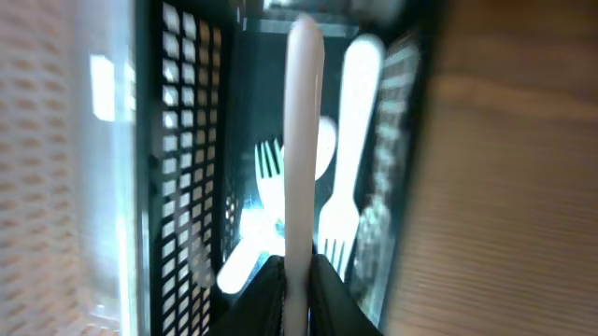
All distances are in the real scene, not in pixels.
(1) How far does pixel [468, 90] sit from pixel [590, 130]? Roughly is fine. Write numbers in words.
Solution: Eight centimetres
(2) How far does pixel [424, 255] sit from pixel [248, 146]? Roughly is fine. Write numbers in words.
Solution: Fifteen centimetres
(3) How far does pixel [481, 185] sit from pixel [40, 269]? Roughly is fine. Write numbers in words.
Solution: Thirty-eight centimetres
